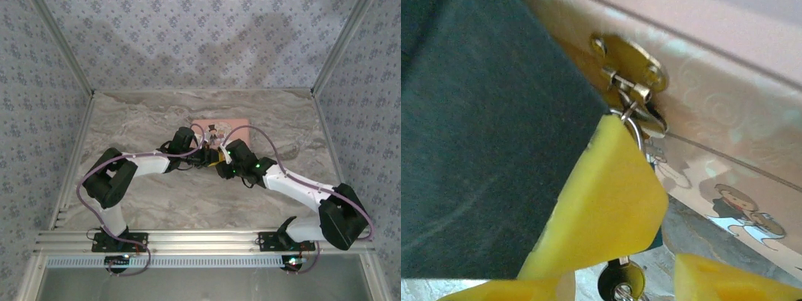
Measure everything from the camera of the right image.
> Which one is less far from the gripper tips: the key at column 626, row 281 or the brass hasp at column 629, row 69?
It's the key that's closer.
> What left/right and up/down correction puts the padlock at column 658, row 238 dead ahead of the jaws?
Adjust 0.9 cm right and 1.5 cm up.
